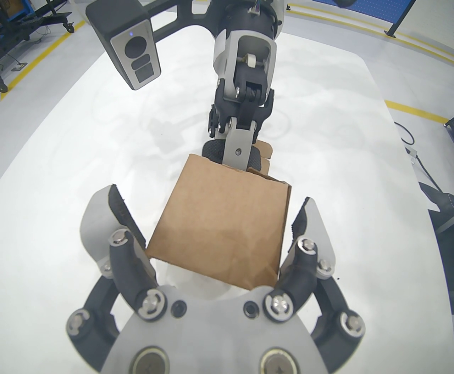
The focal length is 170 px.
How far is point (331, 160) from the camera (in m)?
0.25
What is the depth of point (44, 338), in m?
0.13
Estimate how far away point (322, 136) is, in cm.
27.1
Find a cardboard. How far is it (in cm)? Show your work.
Position in the image: (221, 225)
Edge pixels: (167, 202), (282, 240)
Size in pixels = sqrt((282 - 167)^2 + (240 - 202)^2) = 121 px
True size ≈ 7.9 cm
Distance from the camera = focal length * true size / size in pixels = 170 * 7.9 / 121 = 11.1 cm
